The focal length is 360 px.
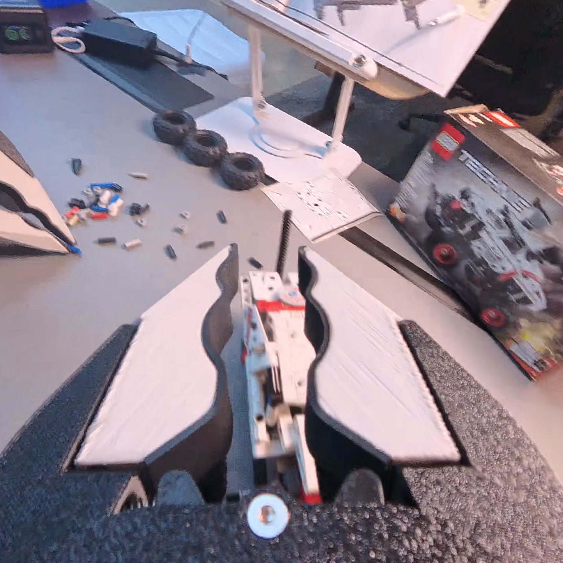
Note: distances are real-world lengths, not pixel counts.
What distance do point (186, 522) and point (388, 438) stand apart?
0.038m

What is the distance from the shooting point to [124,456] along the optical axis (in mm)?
62

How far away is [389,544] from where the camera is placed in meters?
0.049

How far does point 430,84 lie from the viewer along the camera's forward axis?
0.349 metres

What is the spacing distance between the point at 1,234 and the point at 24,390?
0.126m

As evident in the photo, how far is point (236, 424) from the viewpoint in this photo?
274 millimetres

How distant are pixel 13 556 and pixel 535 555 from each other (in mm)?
75

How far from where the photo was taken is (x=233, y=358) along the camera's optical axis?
1.007 feet

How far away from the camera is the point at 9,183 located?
28.7 centimetres

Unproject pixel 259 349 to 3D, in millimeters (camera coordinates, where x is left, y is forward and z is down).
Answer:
(14, 223, 43)

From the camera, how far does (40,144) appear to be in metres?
0.414

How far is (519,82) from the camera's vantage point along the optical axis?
187.7 centimetres

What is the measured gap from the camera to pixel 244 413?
0.919ft

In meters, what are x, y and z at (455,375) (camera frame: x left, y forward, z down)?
(-0.039, 0.081, 0.021)

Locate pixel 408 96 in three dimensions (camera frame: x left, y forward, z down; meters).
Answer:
(-0.127, 0.369, -0.187)
